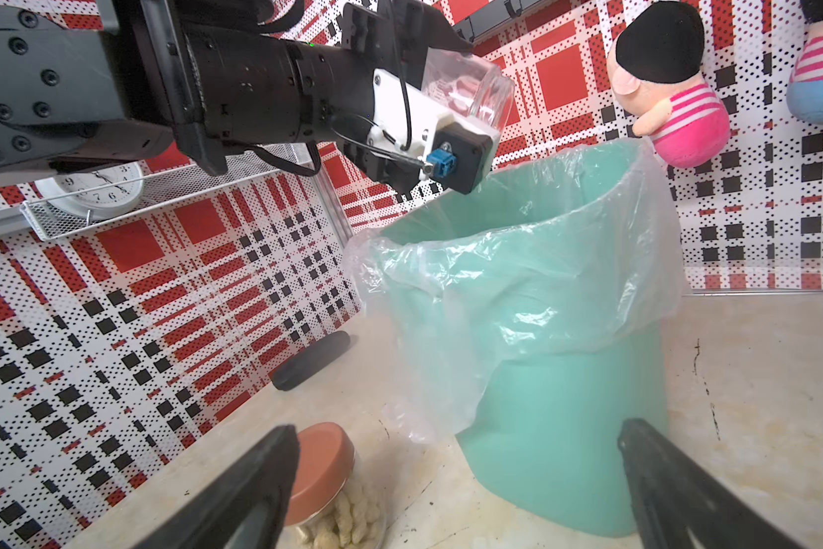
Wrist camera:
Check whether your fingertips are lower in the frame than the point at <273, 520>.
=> No.
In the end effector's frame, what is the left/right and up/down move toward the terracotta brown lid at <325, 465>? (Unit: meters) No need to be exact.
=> The gripper should go 0.11 m to the left and 0.19 m down.
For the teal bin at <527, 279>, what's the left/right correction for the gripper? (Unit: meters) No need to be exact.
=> About 0.04 m to the right, I think.
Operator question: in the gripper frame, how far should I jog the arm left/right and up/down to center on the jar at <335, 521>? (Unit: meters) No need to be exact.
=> Aligning the claw with the jar at <335, 521> in gripper coordinates takes 0.11 m to the left and 0.24 m down.
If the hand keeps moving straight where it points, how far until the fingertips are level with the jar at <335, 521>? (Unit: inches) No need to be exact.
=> Estimated 4 in.
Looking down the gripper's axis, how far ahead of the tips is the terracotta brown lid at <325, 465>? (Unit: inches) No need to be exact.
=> About 5 in, forward only.
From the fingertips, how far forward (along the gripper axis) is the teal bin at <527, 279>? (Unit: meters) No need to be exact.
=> Approximately 0.10 m.
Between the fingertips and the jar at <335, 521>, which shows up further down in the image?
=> In the image, the jar at <335, 521> appears further down.
